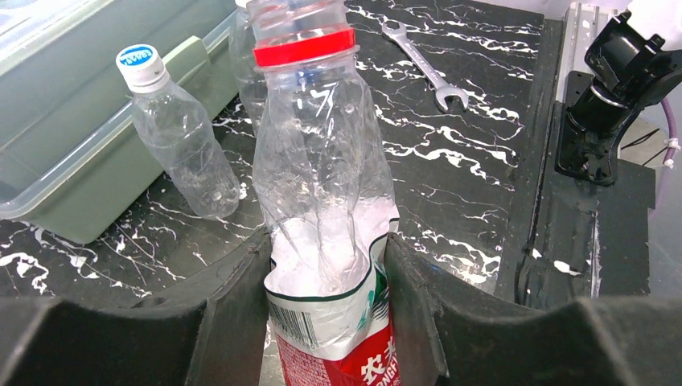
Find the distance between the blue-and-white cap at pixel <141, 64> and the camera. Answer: 25.0 centimetres.
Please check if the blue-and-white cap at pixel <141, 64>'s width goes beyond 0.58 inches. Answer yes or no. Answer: Yes.
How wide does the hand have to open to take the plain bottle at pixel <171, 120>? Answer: 6.0 centimetres.
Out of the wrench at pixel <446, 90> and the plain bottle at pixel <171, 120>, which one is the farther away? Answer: The wrench.
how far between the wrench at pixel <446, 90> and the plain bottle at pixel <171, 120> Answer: 39.1 centimetres.
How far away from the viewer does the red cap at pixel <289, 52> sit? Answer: 9.7 centimetres.
